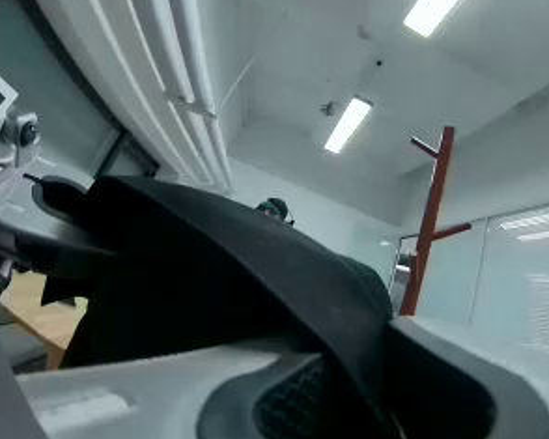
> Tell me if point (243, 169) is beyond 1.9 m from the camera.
Yes.
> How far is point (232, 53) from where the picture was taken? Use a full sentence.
In camera coordinates, point (232, 53) has a depth of 2.87 m.
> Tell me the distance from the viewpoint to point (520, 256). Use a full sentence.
In camera coordinates, point (520, 256) has a depth of 1.85 m.
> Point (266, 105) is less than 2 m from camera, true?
No.
